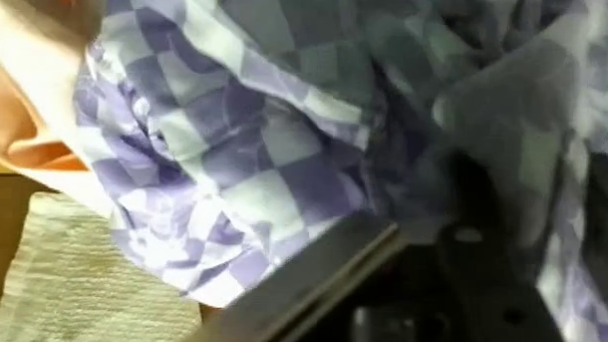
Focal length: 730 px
- Measure pixel (13, 180) to pixel (120, 297), straight line.
Options: 8.2 centimetres | 4.0 centimetres | 17.1 centimetres
- 17.1 centimetres
- Which is the more distant of pixel (479, 260) and pixel (120, 297)?
Options: pixel (479, 260) | pixel (120, 297)
- pixel (120, 297)
- Work out how far pixel (178, 73) is from the camera's viewpoint.
Options: 29.2 centimetres | 52.7 centimetres | 9.0 centimetres | 16.2 centimetres
- 16.2 centimetres
